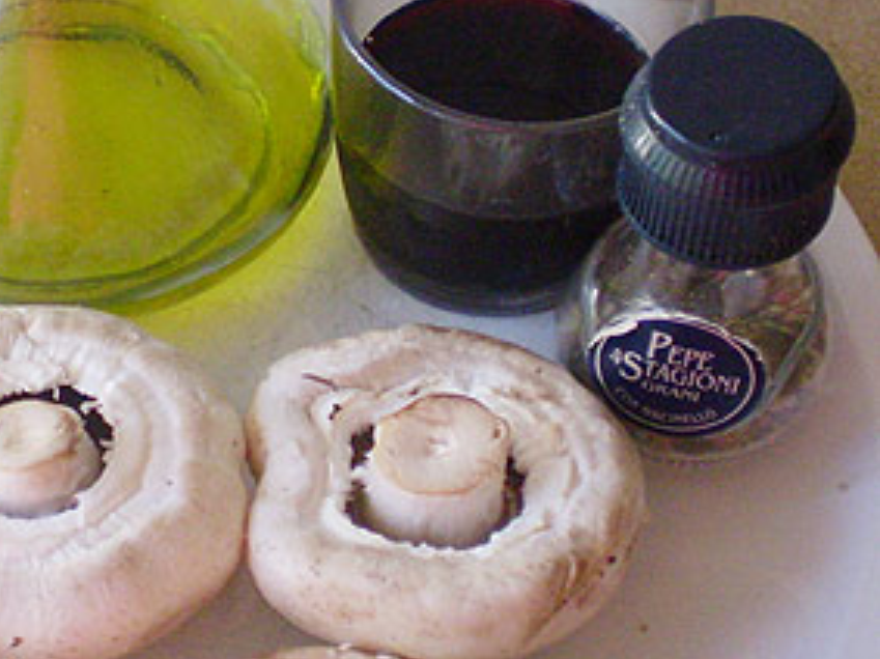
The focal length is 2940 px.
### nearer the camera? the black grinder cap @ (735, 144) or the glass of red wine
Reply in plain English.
The black grinder cap, it seems.

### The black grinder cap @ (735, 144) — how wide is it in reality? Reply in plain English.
Around 4.2 centimetres across.

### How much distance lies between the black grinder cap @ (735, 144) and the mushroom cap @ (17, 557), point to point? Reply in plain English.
14.1 centimetres

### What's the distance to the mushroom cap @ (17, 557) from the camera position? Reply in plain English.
Somewhere near 50.9 centimetres.

